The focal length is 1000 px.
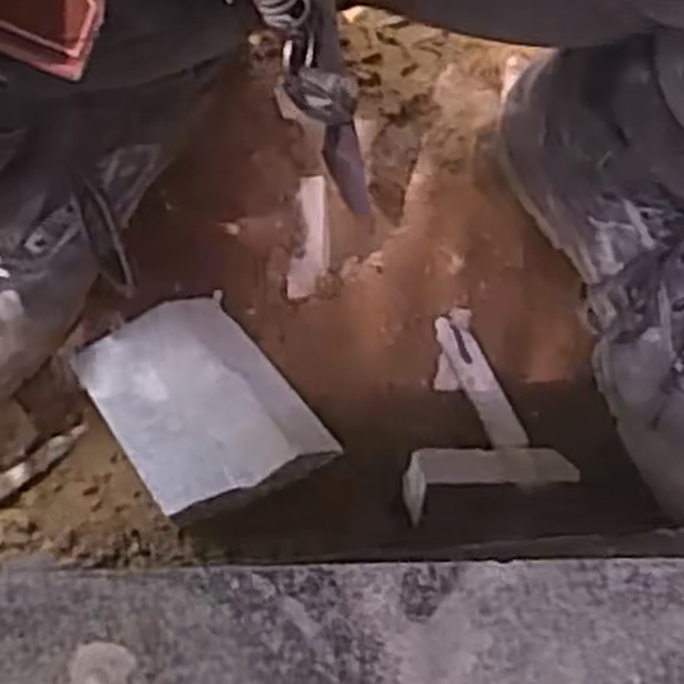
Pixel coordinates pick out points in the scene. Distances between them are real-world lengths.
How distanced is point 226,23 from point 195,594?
0.687 ft

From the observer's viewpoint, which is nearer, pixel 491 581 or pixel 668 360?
pixel 491 581

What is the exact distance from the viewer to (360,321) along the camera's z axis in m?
0.56

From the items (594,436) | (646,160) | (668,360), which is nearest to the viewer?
(646,160)

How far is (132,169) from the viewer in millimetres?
526

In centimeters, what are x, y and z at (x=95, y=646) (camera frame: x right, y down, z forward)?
(-7.2, 9.0, 30.0)

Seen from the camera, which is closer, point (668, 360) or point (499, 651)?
point (499, 651)

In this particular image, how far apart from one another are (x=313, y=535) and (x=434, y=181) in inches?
9.22

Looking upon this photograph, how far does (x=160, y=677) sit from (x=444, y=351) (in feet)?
0.92

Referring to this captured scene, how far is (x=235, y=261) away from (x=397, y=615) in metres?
0.34

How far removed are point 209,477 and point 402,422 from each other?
4.14 inches

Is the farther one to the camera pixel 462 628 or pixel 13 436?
pixel 13 436

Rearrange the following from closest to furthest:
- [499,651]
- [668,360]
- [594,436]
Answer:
[499,651] < [668,360] < [594,436]

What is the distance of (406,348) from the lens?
546 millimetres

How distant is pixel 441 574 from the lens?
0.993 feet

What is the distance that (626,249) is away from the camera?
1.523ft

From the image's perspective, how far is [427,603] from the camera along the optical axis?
30.0cm

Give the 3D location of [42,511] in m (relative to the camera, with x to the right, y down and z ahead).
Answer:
(-0.150, 0.085, 0.514)

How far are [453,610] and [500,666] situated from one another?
0.069 ft

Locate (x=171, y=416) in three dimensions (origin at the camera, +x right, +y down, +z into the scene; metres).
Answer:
(-0.086, 0.038, 0.516)

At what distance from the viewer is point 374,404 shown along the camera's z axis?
53.3cm

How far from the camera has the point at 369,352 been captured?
1.803 ft

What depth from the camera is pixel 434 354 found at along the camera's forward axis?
1.775 ft
